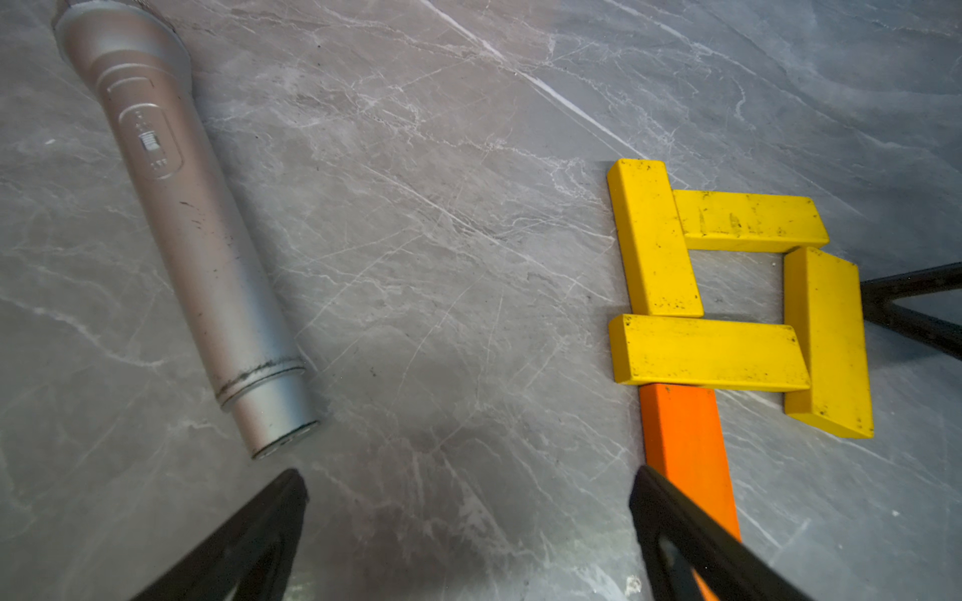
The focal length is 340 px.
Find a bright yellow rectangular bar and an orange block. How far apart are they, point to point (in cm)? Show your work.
Bright yellow rectangular bar: pixel (823, 293), depth ≈ 18.0 cm
Orange block: pixel (686, 454), depth ≈ 14.4 cm
Difference across the image ≈ 11.6 cm
Depth difference = 18.0 - 14.4 = 3.6 cm
Straight-line distance = sqrt(difference across the image^2 + depth difference^2) = sqrt(11.6^2 + 3.6^2) = 12.1 cm
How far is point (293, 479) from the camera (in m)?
0.088
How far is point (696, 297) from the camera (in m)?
0.170
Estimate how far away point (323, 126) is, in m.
0.201
